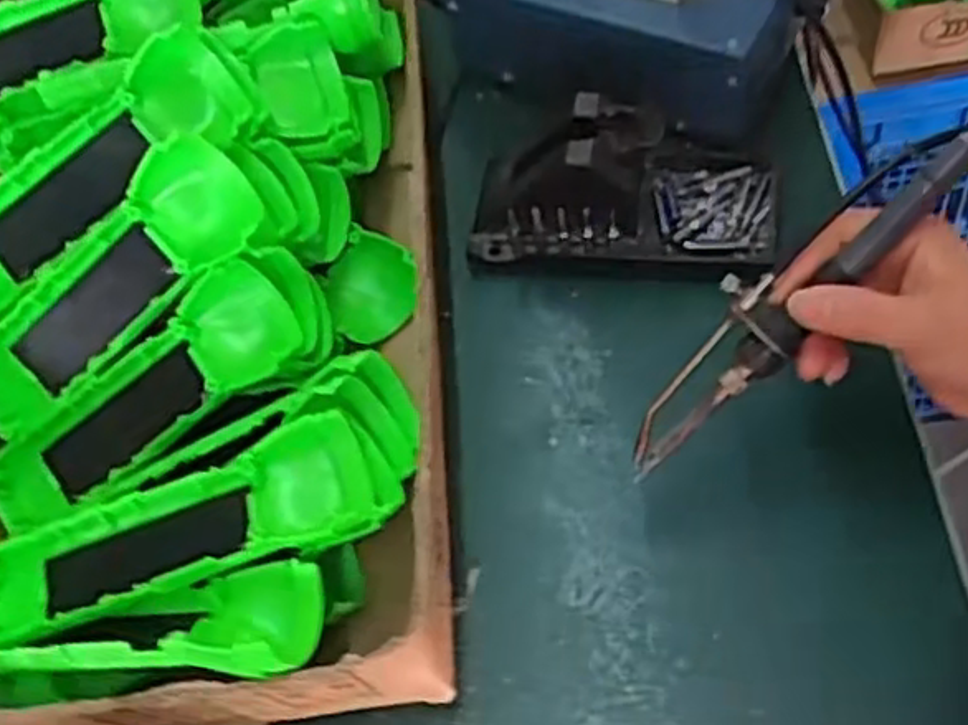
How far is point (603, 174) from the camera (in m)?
0.506
